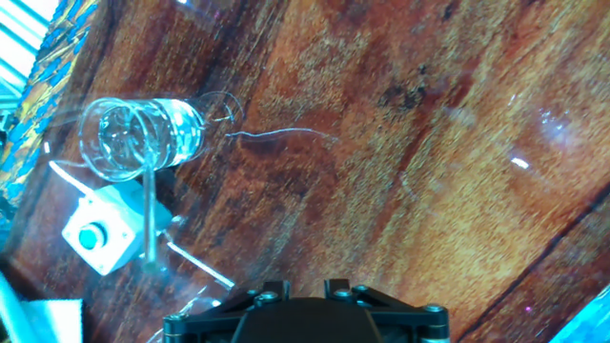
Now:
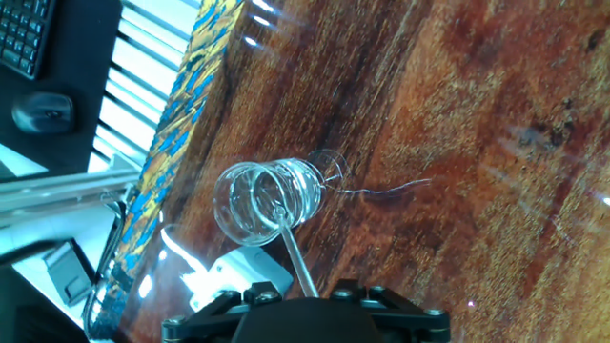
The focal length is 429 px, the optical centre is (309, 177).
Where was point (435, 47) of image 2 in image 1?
[310, 1]
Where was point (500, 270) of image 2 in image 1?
[354, 217]
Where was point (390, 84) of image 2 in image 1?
[269, 33]
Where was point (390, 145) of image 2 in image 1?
[266, 94]
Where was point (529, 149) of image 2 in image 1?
[386, 109]
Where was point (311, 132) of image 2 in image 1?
[192, 74]
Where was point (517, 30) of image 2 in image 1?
out of view
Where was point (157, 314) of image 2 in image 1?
[41, 243]
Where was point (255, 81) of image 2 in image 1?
[139, 15]
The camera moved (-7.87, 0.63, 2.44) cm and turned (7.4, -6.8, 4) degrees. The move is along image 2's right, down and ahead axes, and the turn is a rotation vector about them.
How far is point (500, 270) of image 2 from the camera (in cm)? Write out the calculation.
In image 1: (354, 217)
Lens distortion: small
Without the rotation = (354, 217) rotated by (-7.4, 6.8, -4) degrees = (413, 270)
Shift in x = 413 - 500 = -87 px
Pixels from centre = 413 - 309 = 104 px
Depth = (focal length × move right - pixels from centre × move ahead) / shift = (429 × (-7.87) - 104 × 2.44) / (-87) = (-3376.23 - 253.76) / (-87) = -3629.99 / (-87) = 41.7 cm
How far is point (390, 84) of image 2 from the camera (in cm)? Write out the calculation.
In image 1: (269, 33)
Lens distortion: small
Without the rotation = (269, 33) rotated by (-7.4, 6.8, -4) degrees = (313, 94)
Shift in x = 313 - 390 = -77 px
Pixels from centre = 313 - 309 = 4 px
Depth = (focal length × move right - pixels from centre × move ahead) / shift = (429 × (-7.87) - 4 × 2.44) / (-77) = (-3376.23 - 9.76) / (-77) = -3385.99 / (-77) = 44.0 cm
